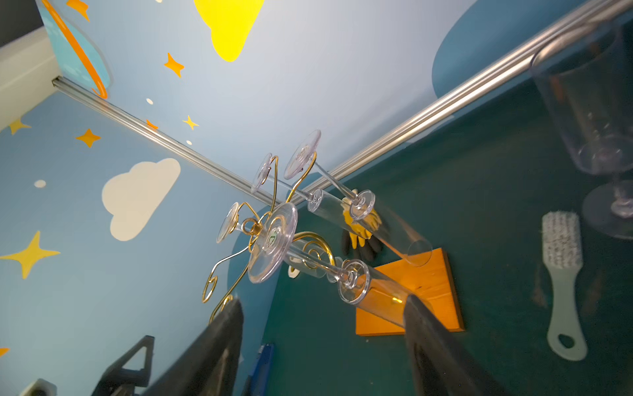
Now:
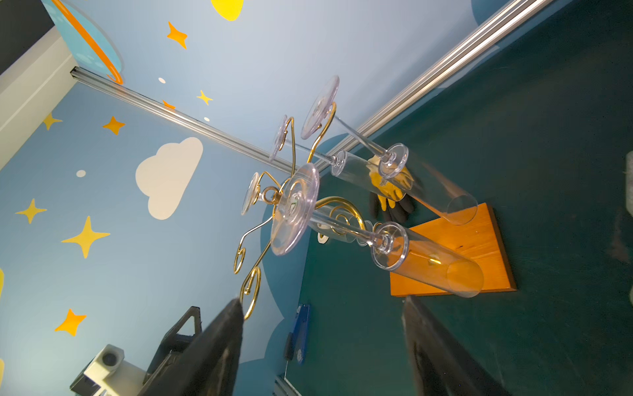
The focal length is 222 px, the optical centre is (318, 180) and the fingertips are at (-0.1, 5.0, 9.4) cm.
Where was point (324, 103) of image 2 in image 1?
[307, 150]
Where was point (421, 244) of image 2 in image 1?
[385, 283]
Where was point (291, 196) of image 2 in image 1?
[271, 230]
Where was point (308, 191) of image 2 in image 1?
[287, 227]
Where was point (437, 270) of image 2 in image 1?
[398, 309]
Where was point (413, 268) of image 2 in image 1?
[378, 306]
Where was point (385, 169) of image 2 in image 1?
[355, 211]
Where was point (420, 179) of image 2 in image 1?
[387, 222]
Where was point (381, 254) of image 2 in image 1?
[346, 289]
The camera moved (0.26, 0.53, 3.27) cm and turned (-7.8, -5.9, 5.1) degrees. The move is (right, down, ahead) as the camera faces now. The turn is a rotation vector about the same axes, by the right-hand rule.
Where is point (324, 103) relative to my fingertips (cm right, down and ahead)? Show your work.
Match in image 1: (307, 150)
Lens distortion: small, but non-square pixels can throw off triangulation
Estimated depth: about 22.2 cm
Right of the camera: about 0.6 cm
Down from the camera: about -7.2 cm
From the fingertips = (right, down, depth) - fingertips = (0.6, -7.2, 22.2) - (-0.1, 5.0, 9.4) = (0.7, -12.2, 12.8) cm
Would closing now pinch that exact spot? no
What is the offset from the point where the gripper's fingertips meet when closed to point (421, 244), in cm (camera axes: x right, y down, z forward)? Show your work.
Match in image 1: (385, 283)
Lens distortion: small
With the camera's turn undone = (385, 283) rotated by (7.8, 5.9, -5.1) degrees = (414, 244)
Disparity in x = 414 - 421 = -7 px, too small to triangulate
Estimated depth: about 22.4 cm
Right of the camera: about 10.4 cm
Down from the camera: about 6.1 cm
From the fingertips = (right, down, depth) - fingertips = (10.4, 6.1, 22.4) - (-0.1, 5.0, 9.4) = (10.5, 1.1, 13.0) cm
Would closing now pinch that exact spot? no
